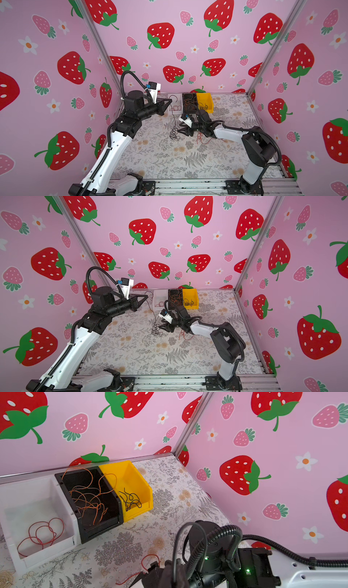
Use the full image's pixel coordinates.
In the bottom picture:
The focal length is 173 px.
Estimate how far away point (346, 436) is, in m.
0.542
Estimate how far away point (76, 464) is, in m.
0.628
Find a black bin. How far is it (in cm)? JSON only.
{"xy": [99, 527], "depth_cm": 46.3}
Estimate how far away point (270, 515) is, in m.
0.740
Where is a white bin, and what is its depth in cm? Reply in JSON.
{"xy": [27, 500], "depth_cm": 44.7}
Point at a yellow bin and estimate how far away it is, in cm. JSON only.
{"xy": [126, 476], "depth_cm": 65.2}
